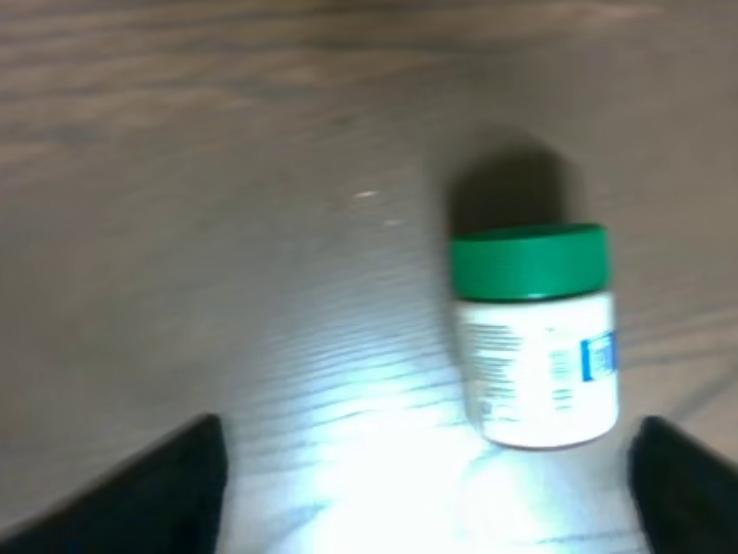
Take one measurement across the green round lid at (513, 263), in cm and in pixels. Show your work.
True span ~ 6.2 cm
Endpoints: (451, 269), (608, 256)
Span in the image = sqrt((608 - 451)**2 + (269 - 256)**2) = 158 px
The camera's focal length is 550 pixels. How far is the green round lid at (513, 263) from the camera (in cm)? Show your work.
Distance from the camera = focal length * true span / span in the image = 550 * 6.2 / 158 = 21.6 cm
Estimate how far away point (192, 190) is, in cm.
25.1
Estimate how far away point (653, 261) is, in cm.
27.3
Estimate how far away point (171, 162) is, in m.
0.25
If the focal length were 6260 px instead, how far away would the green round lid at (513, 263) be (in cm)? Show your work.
Distance from the camera = focal length * true span / span in the image = 6260 * 6.2 / 158 = 245.6 cm
